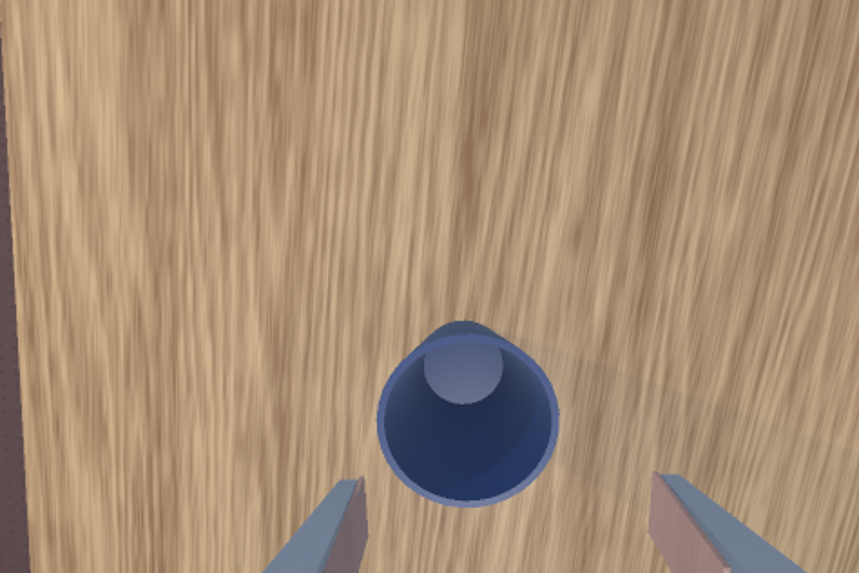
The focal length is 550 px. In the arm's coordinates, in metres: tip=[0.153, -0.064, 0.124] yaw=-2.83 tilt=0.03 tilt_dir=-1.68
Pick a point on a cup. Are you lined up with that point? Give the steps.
Cup: pixel (468, 417)
Spot straight below the gripper: (475, 346)
Offset right in the image: about -0.006 m
Offset up in the image: about -0.035 m
Image right, in the arm's axes = (cos(yaw), sin(yaw)) = (cos(-2.83), sin(-2.83)) = (-0.952, -0.307)
Image up, in the arm's axes = (-sin(yaw), cos(yaw)) = (0.307, -0.952)
Move = offset right * image right + offset up * image up = -0.006 * (-0.952, -0.307) + (-0.035) * (0.307, -0.952) = (-0.005, 0.035) m
New position = tip + move = (0.153, -0.064) + (-0.005, 0.035) = (0.148, -0.029) m
Length of the move = sqrt((-0.005)^2 + 0.035^2) = 0.035 m
Lined up (within 0.02 m)? 0.035 >= 0.02, so no
